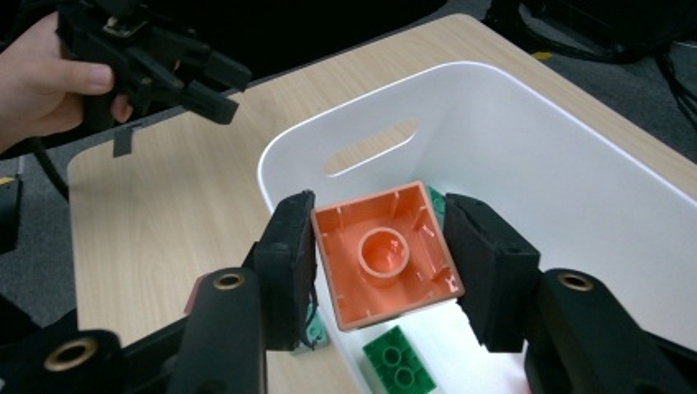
The distance from the camera to the bin at (528, 156) is 25.1 cm.
Comparing how far the orange brick at (387, 253) and pixel (515, 194) are from the camera, the farther is pixel (515, 194).
Along the optical axis, pixel (140, 337) is offset behind pixel (382, 238) by 20.4 cm.
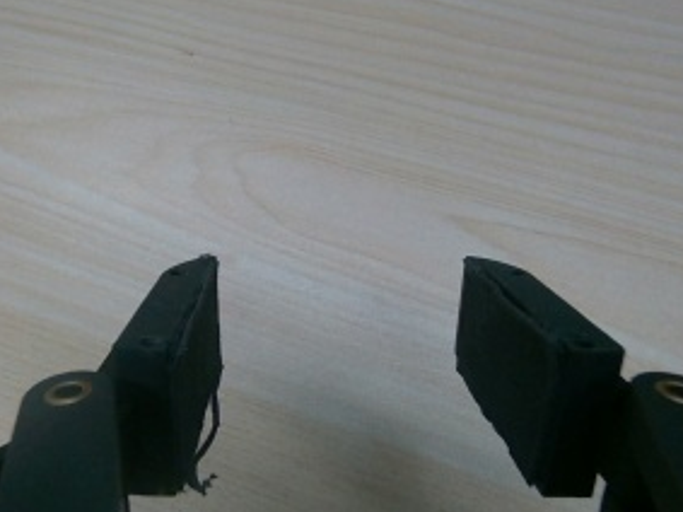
The distance from the camera to pixel (327, 469) is 12.1 cm.
Comparing how far pixel (271, 479) and pixel (447, 218) are from the camera, the farther is pixel (447, 218).
Along the optical axis, pixel (380, 105) is offset behind pixel (153, 218) by 3.1 cm.
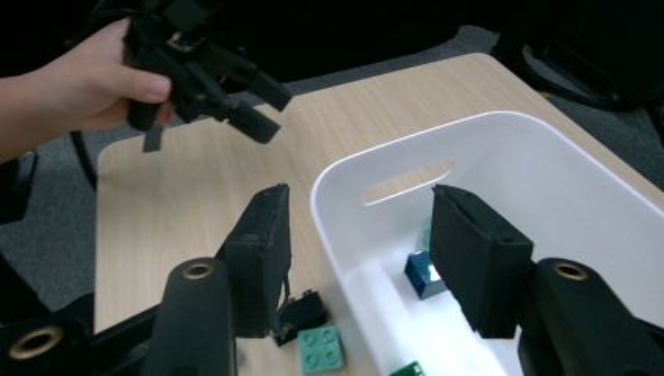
The distance from the camera to the blue block at (426, 274) is 28.6 cm.
Comparing how far pixel (570, 196) and pixel (511, 318) are from the camera, the farther is pixel (570, 196).
